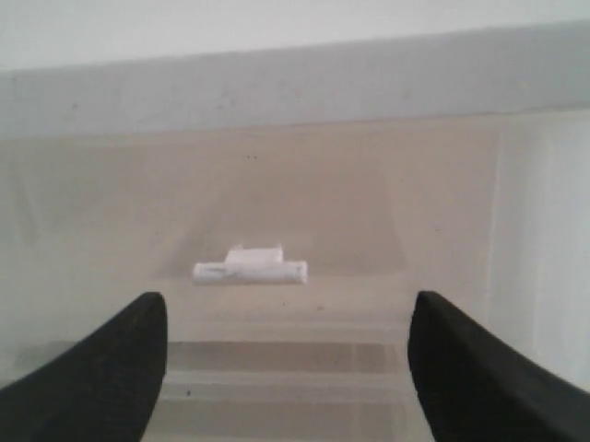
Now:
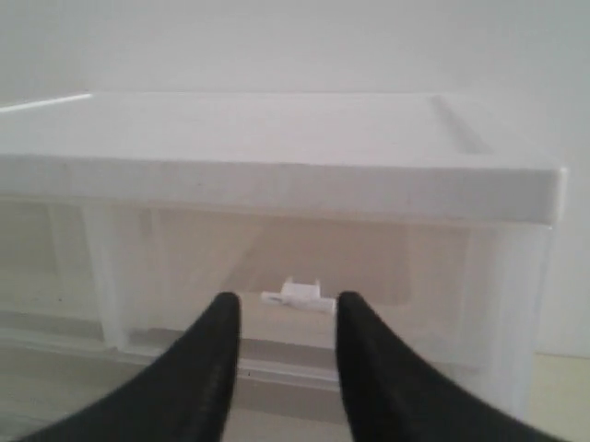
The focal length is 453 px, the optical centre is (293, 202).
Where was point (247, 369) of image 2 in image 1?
[185, 385]
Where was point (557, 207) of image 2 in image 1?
out of view
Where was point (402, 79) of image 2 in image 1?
[366, 21]
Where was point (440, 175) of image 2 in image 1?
[457, 41]
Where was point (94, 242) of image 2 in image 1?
out of view
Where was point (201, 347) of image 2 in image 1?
on the gripper
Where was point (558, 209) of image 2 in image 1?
out of view
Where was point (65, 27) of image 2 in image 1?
out of view
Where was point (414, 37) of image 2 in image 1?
out of view
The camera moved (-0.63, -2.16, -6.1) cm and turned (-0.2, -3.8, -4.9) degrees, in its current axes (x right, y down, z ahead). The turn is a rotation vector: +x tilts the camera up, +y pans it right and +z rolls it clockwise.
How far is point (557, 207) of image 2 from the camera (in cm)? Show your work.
Match in image 1: out of view, so can't triangulate
Depth ≈ 15.0 cm
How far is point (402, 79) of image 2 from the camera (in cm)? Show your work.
Match in image 1: (366, 21)
Lens distortion: small
Without the rotation = (366, 21) rotated by (0.2, 3.8, 4.9) degrees = (413, 25)
Shift in y = 25 - 79 = -54 px
Pixels from centre = 25 - 202 = -177 px
Depth = (focal length * move down - pixels from centre * move ahead) / shift = (453 * (-2.16) - (-177) * (-6.1)) / (-54) = (-978.48 - 1079.7) / (-54) = -2058.18 / (-54) = 38.1 cm
